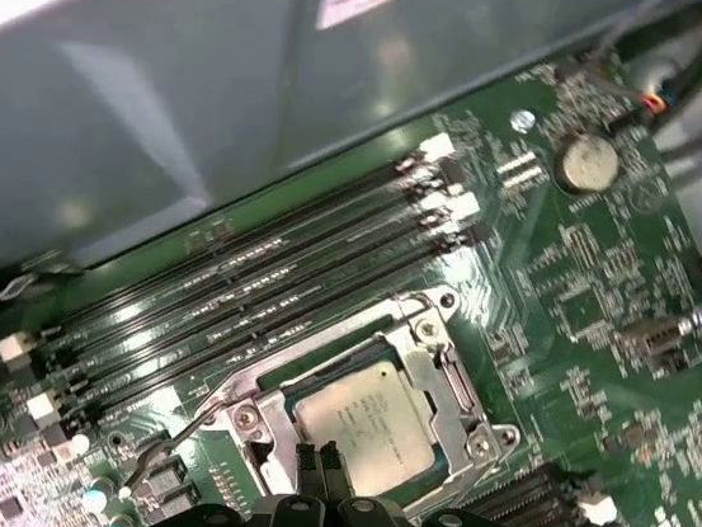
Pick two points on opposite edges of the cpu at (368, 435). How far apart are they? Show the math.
Physical span ≈ 4.4 cm
Edge pixels: (340, 380), (395, 487)
Span in the image = √((395 − 340)² + (487 − 380)²) = 120 px
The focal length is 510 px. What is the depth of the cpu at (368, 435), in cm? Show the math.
Distance = focal length × physical span / span in the image = 510 × 4.4 / 120 = 18.7 cm
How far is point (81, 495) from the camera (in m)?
0.18
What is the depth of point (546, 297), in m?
0.19
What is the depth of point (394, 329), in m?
0.17
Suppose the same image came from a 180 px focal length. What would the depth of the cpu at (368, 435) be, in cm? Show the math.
Distance = focal length × physical span / span in the image = 180 × 4.4 / 120 = 6.6 cm
